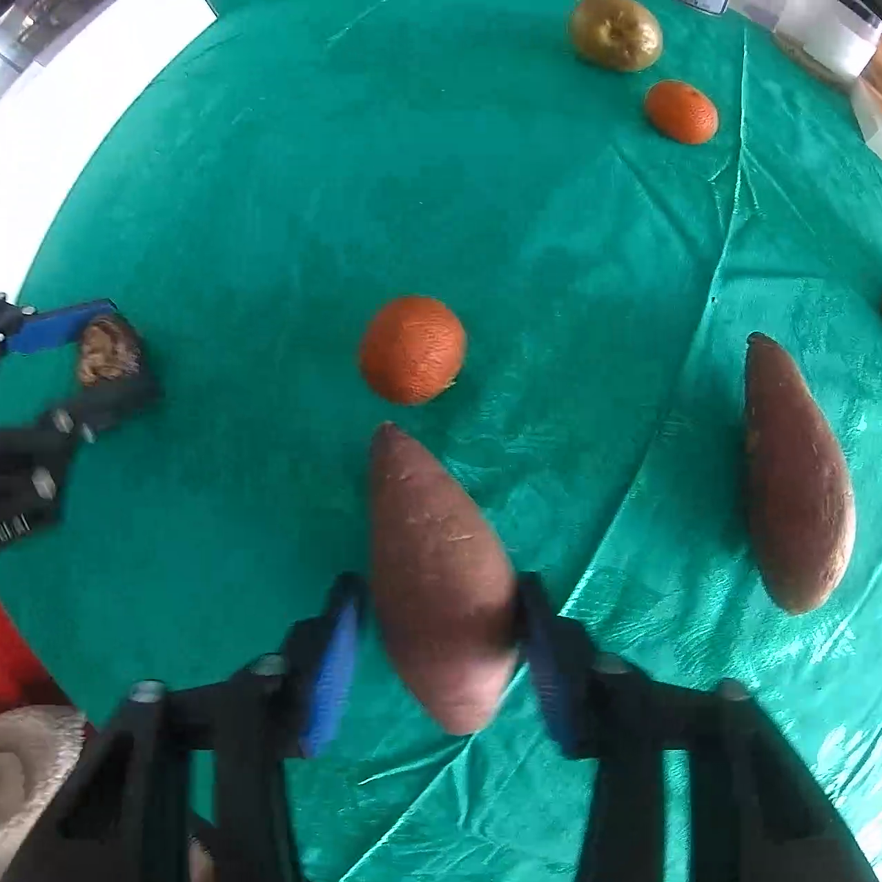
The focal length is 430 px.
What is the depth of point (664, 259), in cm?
12.0
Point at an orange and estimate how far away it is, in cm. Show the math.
Location: (413, 348)
Endpoints: (366, 328), (459, 372)
Span in pixels = sqrt((459 - 366)**2 + (372 - 328)**2) = 103 px
Real span ~ 2.7 cm
Distance = focal length * real span / span in pixels = 430 * 2.7 / 103 = 11.3 cm
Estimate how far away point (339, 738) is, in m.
0.132
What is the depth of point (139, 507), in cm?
14.5
